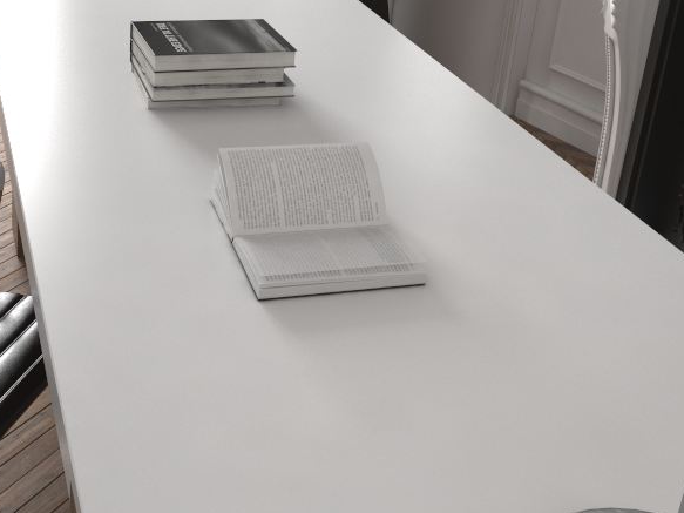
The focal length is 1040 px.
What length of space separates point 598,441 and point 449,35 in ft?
10.8

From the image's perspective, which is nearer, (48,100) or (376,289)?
(376,289)

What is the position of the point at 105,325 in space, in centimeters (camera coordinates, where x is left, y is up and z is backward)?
(27, -8, -122)

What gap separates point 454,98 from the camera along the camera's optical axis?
2000 millimetres

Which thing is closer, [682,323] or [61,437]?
[61,437]

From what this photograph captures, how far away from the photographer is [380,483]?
1035 millimetres

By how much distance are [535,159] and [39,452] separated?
3.75ft

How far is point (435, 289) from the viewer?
4.46ft

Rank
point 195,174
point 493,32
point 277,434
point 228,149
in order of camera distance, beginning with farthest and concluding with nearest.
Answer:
point 493,32, point 195,174, point 228,149, point 277,434

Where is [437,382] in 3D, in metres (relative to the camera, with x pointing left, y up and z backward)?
(-0.11, -0.14, -1.19)

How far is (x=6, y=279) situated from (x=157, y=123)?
3.63 feet

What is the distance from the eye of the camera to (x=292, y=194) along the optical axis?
143cm

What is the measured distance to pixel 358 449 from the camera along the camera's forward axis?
1.07 meters

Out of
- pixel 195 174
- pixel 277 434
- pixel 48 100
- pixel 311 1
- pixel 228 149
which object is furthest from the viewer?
pixel 311 1

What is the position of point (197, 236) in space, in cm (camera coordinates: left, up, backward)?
(20, 3, -142)

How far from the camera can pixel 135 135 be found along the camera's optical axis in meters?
1.69

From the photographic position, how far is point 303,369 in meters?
1.18

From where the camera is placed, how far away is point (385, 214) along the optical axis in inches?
57.9

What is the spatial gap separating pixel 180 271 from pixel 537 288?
47 cm

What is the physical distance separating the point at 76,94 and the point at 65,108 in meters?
0.07

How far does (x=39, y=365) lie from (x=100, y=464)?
48 centimetres

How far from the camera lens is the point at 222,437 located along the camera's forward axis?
1.07 metres

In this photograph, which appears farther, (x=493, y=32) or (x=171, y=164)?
(x=493, y=32)
